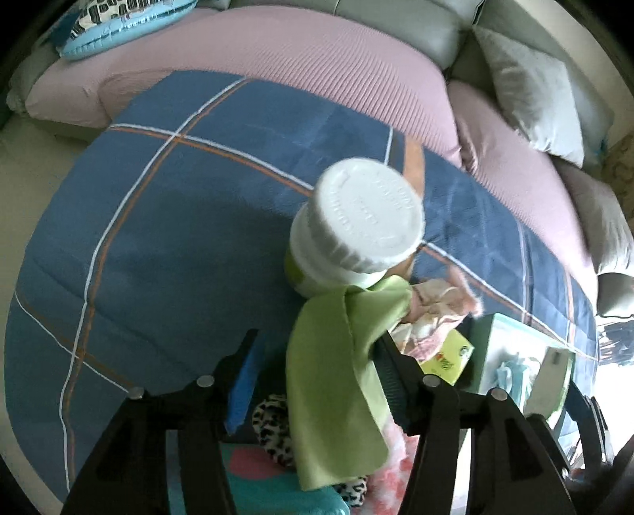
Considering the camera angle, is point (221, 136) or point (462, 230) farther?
point (462, 230)

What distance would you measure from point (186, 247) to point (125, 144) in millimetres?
146

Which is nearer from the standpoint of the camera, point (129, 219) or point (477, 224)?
point (129, 219)

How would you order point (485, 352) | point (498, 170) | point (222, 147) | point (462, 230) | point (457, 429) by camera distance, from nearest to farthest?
1. point (457, 429)
2. point (485, 352)
3. point (222, 147)
4. point (462, 230)
5. point (498, 170)

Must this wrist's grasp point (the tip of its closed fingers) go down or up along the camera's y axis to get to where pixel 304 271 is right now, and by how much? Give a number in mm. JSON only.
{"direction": "up", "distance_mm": 35}

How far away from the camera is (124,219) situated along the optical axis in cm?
14.6

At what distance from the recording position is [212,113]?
0.638 feet

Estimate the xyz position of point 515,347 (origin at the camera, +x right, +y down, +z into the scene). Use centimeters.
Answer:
(23.1, 8.6, 20.2)

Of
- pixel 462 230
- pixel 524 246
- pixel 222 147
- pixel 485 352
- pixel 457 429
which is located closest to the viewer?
pixel 457 429

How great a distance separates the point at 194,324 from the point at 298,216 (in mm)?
101

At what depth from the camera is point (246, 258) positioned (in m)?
0.168

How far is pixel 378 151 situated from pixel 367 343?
0.674 feet

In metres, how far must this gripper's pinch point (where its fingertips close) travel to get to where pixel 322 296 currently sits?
0.027

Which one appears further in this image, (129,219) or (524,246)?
(524,246)

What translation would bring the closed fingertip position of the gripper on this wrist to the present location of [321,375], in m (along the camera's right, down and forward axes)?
(0.003, 0.011, -0.028)

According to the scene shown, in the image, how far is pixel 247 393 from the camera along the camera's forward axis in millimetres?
86

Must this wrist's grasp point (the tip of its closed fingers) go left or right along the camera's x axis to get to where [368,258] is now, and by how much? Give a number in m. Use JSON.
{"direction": "right", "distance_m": 0.020}

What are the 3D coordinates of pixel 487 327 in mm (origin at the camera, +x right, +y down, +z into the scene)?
(152, 48, 172)

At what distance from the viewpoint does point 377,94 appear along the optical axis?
0.923 feet

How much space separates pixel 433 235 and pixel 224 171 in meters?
0.195

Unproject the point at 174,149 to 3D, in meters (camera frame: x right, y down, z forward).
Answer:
(-0.126, -0.111, 0.171)

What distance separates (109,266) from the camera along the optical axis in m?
0.137

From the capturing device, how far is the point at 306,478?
86 millimetres

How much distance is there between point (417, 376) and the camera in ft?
0.258

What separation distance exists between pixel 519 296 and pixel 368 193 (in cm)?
27.4

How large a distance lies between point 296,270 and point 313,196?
0.179 ft

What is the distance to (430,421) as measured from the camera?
56 mm
